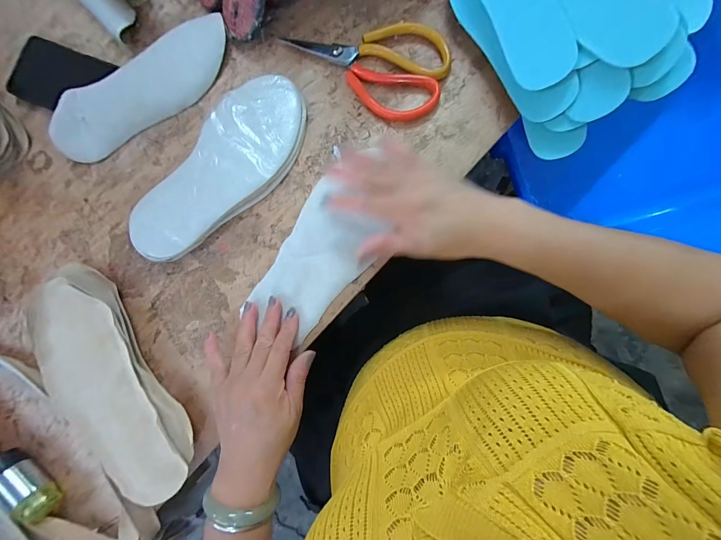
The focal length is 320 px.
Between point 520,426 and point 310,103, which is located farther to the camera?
point 310,103

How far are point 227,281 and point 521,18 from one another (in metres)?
0.390

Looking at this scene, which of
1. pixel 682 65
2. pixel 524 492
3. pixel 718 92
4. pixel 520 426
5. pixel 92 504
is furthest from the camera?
pixel 718 92

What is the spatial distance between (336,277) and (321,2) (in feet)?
1.075

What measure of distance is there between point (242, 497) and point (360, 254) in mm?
248

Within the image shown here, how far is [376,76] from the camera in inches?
14.10

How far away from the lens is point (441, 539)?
0.168 meters

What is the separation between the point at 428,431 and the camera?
229mm

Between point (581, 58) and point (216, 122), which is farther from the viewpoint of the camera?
point (216, 122)

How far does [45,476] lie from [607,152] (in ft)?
3.070

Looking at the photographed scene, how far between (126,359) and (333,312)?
0.220 m

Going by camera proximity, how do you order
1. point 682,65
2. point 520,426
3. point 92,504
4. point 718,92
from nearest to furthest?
1. point 520,426
2. point 682,65
3. point 92,504
4. point 718,92

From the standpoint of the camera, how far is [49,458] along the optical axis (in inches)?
13.62

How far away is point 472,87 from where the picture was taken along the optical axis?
1.146 ft

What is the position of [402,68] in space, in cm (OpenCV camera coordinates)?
(4.7, -22.4, 35.6)

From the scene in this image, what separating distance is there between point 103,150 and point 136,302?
0.189 m

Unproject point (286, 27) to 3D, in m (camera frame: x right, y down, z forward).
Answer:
(-0.088, -0.287, 0.377)

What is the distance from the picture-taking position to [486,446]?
0.182 meters

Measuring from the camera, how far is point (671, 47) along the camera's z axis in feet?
0.877

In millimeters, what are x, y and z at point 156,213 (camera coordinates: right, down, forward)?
(-220, -61, 339)

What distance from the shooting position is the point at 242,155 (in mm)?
346

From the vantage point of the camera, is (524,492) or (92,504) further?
(92,504)

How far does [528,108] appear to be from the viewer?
320mm
